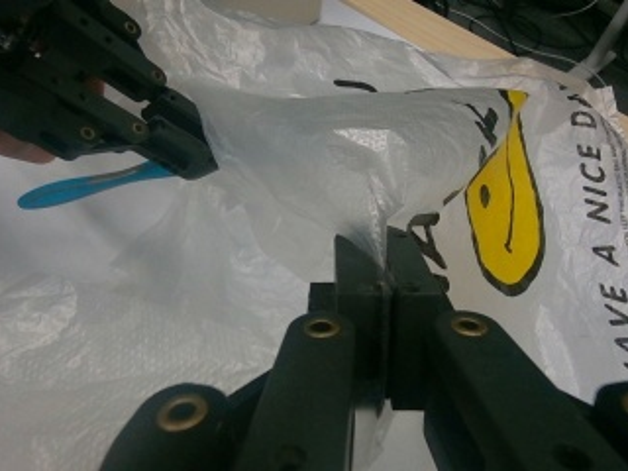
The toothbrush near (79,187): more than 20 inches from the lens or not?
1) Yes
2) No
2
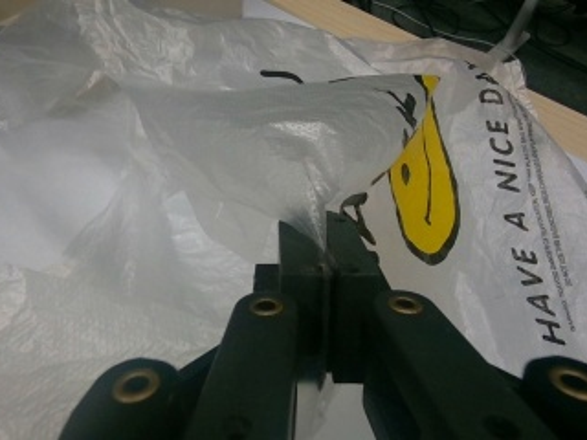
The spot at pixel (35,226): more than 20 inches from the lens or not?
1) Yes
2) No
2
